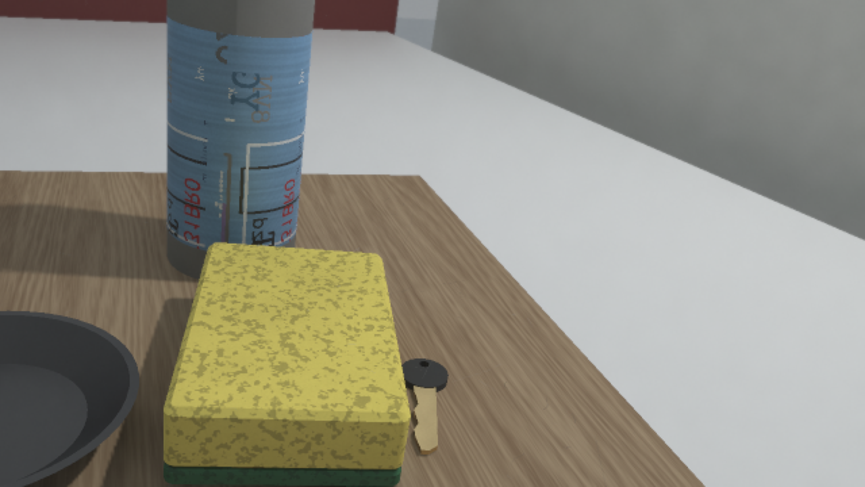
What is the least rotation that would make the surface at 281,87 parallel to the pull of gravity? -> 0°
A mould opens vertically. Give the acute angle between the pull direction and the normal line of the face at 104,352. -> 42°
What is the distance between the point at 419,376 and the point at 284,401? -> 7.4 cm
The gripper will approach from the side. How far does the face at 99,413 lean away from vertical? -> 48°
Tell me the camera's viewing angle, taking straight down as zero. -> 65°
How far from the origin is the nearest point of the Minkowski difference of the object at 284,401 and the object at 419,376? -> 0.6 cm
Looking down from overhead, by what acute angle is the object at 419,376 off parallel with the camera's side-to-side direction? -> 80°
